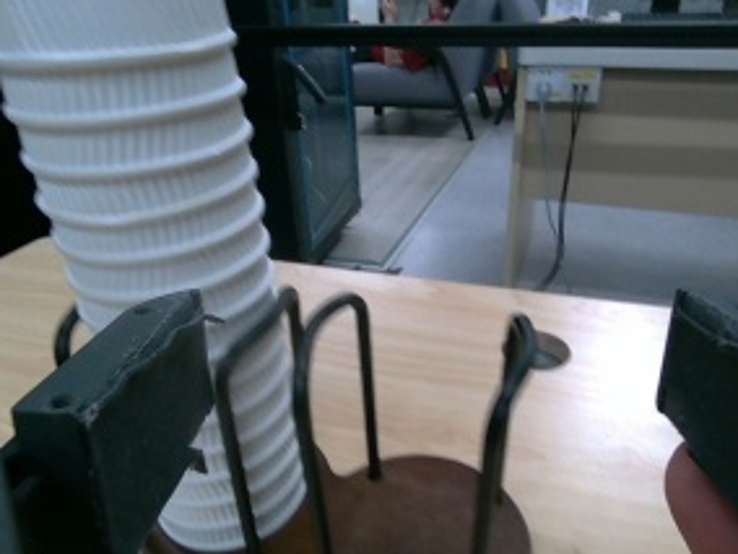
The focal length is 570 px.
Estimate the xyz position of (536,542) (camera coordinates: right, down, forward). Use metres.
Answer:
(0.083, 0.131, 0.272)

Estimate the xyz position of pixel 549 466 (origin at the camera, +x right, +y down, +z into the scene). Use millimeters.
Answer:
(103, 108, 314)

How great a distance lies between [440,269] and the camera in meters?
1.894

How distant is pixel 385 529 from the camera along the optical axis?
27.1 cm

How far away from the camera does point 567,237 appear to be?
2.060 meters

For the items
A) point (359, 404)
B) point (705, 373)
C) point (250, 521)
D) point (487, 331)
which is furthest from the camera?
point (487, 331)

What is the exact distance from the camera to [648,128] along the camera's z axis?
134.5 centimetres

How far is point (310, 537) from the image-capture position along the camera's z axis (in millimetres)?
272

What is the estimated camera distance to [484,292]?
1.595 ft

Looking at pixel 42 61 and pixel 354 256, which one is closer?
pixel 42 61

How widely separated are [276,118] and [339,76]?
541mm

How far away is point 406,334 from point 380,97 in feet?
9.556

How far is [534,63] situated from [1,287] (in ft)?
3.990

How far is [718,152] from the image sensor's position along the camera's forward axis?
131.3 centimetres

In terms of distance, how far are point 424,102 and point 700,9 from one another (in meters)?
1.753

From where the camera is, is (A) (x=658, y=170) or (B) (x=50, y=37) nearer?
(B) (x=50, y=37)

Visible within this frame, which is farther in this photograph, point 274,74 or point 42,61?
point 274,74

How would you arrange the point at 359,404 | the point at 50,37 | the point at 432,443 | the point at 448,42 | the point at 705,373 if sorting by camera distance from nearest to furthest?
the point at 705,373 < the point at 50,37 < the point at 432,443 < the point at 359,404 < the point at 448,42

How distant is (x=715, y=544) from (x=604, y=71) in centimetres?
144.2

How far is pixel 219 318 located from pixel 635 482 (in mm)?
240

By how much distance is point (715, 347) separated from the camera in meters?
0.077

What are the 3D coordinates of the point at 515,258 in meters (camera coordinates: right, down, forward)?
(0.439, -0.054, 1.672)

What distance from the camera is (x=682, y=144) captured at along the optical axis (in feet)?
4.380
